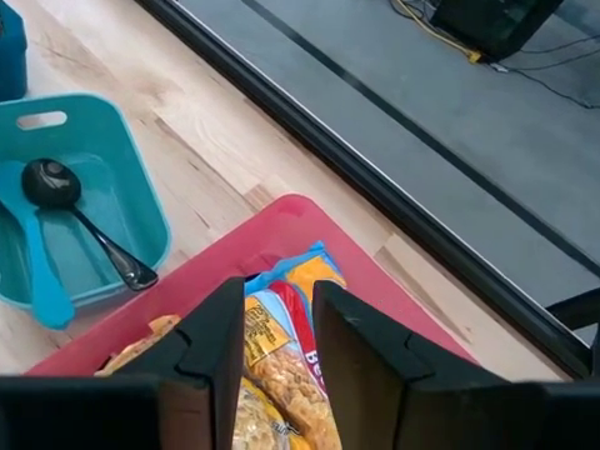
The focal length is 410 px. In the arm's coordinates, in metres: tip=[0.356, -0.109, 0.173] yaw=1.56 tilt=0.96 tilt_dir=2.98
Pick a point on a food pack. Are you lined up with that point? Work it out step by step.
Food pack: at (280, 328)
Going straight down, the gripper lands at: (198, 412)
Error right in the image: about 0.041 m
Error up in the image: about 0.040 m
Image right, in the arm's axes = (cos(yaw), sin(yaw)) = (cos(1.56), sin(1.56)) = (0.011, 1.000)
Image up, in the arm's axes = (-sin(yaw), cos(yaw)) = (-1.000, 0.011)
Move = error right * image right + error up * image up = 0.041 * (0.011, 1.000) + 0.040 * (-1.000, 0.011) = (-0.040, 0.041) m
New position = tip + move = (0.356, -0.109) + (-0.040, 0.041) = (0.316, -0.068) m
Distance to move = sqrt((-0.040)^2 + 0.041^2) = 0.057 m
Lined up (within 0.02 m)? 0.057 >= 0.02, so no
